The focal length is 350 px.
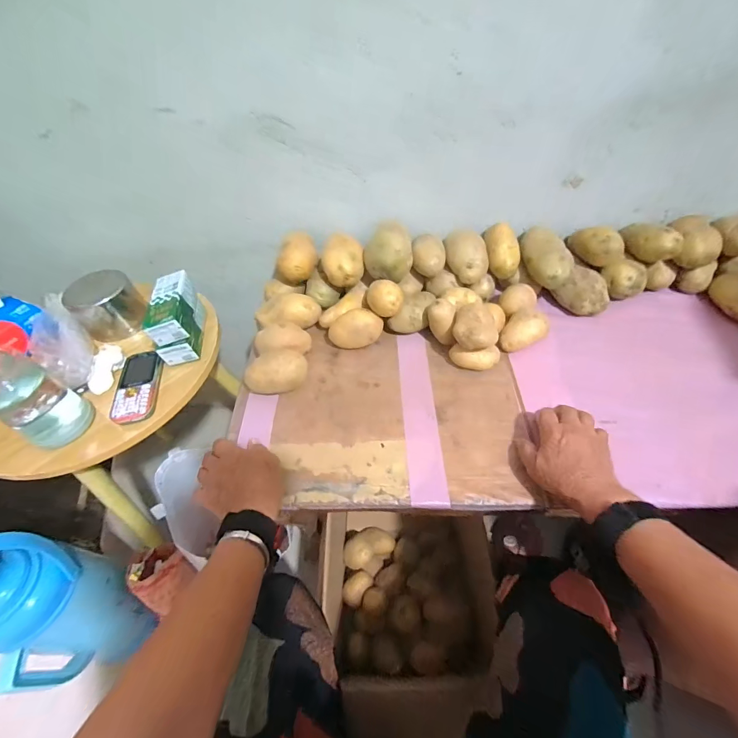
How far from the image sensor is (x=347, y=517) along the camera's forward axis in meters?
0.850

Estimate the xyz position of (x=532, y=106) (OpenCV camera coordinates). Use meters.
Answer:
(0.226, -0.365, 0.486)

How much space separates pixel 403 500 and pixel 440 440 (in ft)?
0.301

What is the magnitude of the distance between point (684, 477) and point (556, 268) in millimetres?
326

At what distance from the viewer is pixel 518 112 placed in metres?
0.491

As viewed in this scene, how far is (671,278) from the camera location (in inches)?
23.15

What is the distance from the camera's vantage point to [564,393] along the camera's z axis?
0.511m

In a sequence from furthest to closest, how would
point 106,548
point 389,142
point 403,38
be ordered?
point 106,548 > point 389,142 > point 403,38

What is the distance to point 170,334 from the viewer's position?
50.0 cm

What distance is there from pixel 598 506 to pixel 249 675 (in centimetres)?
42.3

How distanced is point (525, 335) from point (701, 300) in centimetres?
32.3

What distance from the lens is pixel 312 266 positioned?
604 mm

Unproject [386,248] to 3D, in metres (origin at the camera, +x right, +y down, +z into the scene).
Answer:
(0.027, -0.191, 0.557)

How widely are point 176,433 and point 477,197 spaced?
3.375 feet

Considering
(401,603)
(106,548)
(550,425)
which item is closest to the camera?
(550,425)

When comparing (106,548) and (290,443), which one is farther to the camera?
(106,548)

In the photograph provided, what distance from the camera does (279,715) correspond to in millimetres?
388

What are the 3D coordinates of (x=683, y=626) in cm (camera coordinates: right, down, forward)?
(22.6, 18.6, 25.2)

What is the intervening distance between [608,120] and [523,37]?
0.171 meters

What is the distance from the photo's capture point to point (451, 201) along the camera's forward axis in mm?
571

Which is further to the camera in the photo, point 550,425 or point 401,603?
point 401,603

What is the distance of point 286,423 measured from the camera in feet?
1.612

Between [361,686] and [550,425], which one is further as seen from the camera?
[361,686]
